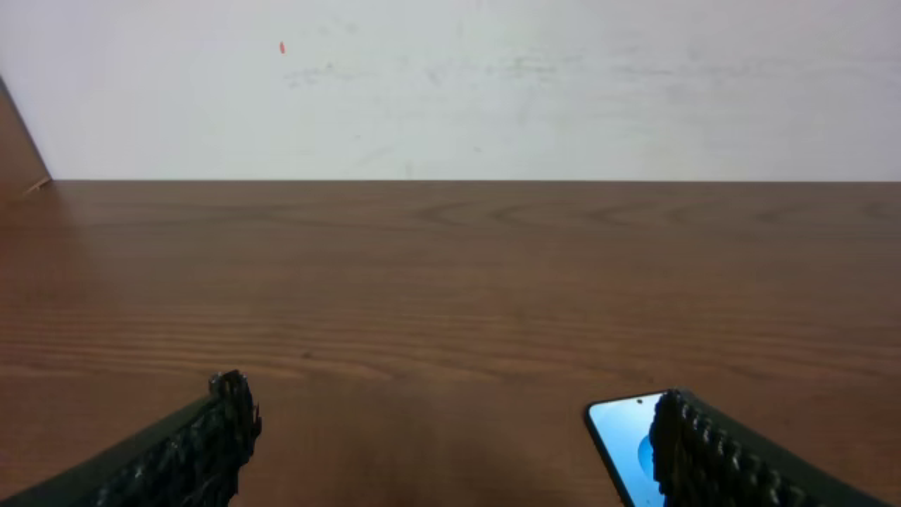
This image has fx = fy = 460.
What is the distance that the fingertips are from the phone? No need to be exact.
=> 9 inches
